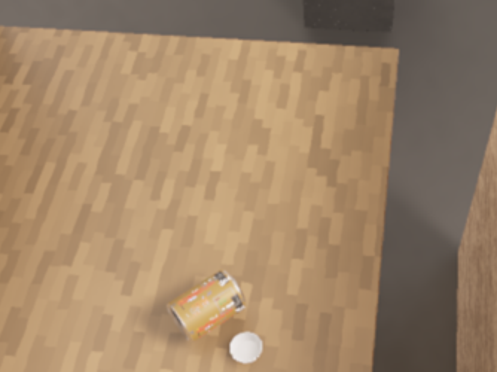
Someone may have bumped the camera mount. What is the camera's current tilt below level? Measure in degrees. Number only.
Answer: 53
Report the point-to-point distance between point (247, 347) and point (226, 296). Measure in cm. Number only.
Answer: 9.2
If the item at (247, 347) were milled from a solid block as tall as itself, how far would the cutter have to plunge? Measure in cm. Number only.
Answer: 1.6
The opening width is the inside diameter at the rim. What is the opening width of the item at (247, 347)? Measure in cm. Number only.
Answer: 4.8
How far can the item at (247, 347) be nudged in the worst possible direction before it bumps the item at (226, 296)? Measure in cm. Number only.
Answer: 3.2
